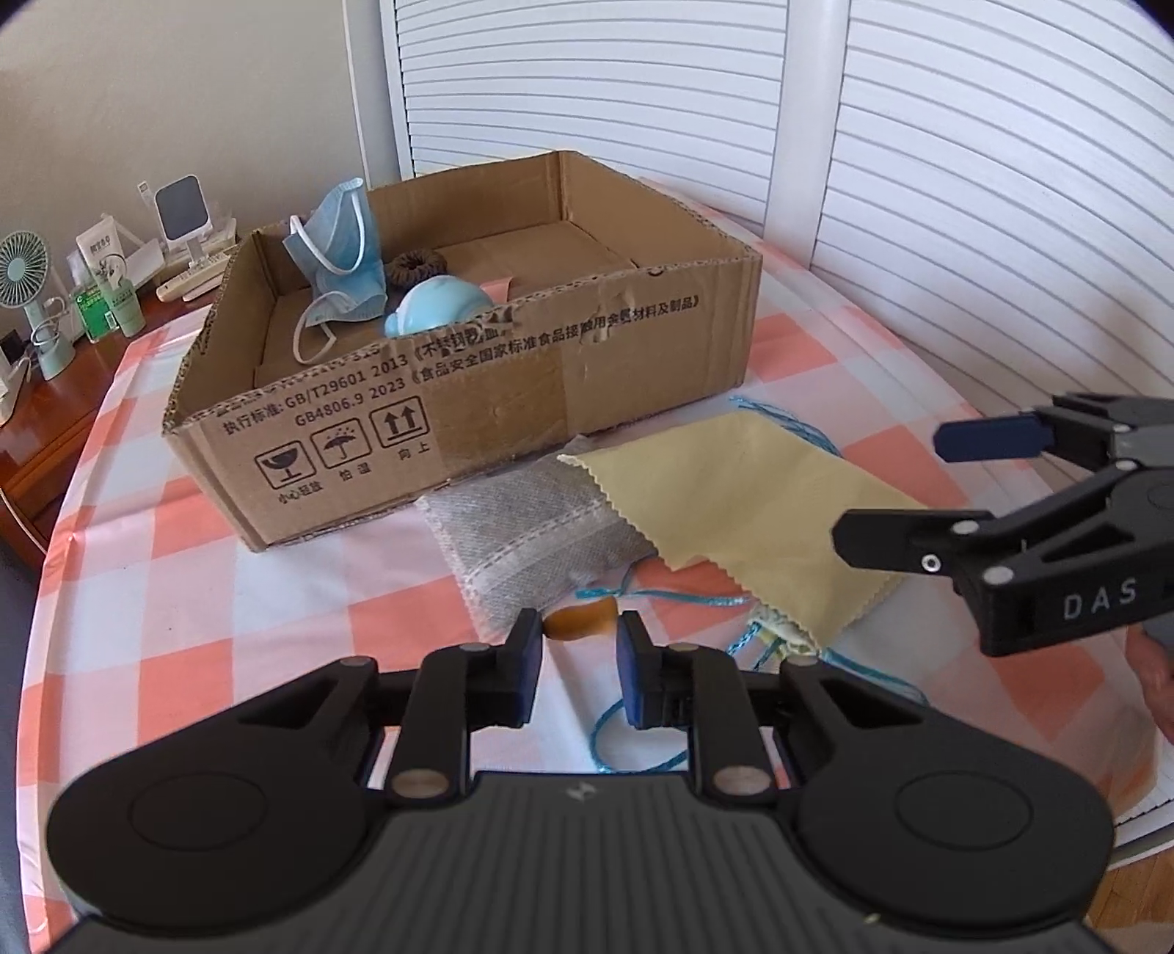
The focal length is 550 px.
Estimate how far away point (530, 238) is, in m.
0.378
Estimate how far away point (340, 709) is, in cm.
7.2
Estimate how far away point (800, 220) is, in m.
0.389
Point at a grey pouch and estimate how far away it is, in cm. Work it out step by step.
Pixel: (527, 534)
Opposite edges: (452, 569), (604, 496)
Apparent span = sqrt((604 - 452)^2 + (569 - 496)^2) = 169 px
Real span: about 6.3 cm
Depth = focal length * real span / apparent span = 550 * 6.3 / 169 = 20.5 cm
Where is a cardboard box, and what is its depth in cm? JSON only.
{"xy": [625, 316], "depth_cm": 20.3}
